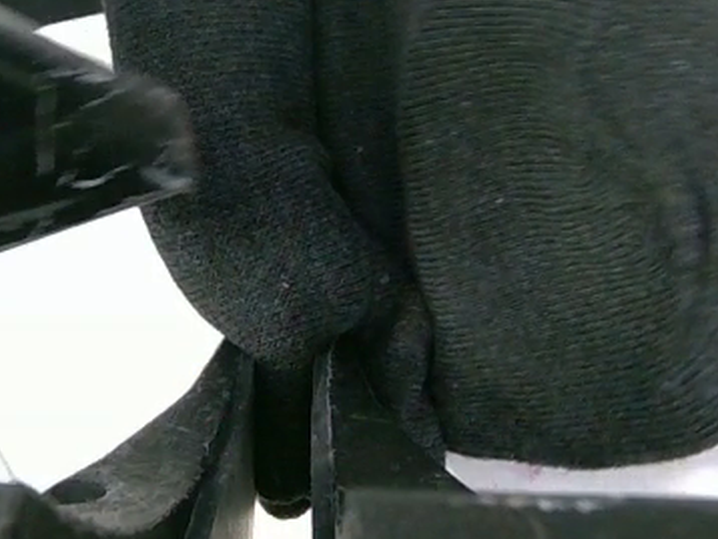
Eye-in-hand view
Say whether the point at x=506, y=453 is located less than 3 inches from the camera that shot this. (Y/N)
N.

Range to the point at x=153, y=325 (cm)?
That's 20.3 centimeters.

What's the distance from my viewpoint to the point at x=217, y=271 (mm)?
Estimated at 125 millimeters.

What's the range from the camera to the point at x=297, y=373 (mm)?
121 millimeters.

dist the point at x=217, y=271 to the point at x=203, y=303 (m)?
It comes to 0.007 meters.

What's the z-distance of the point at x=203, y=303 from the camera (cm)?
About 12.9 centimeters.

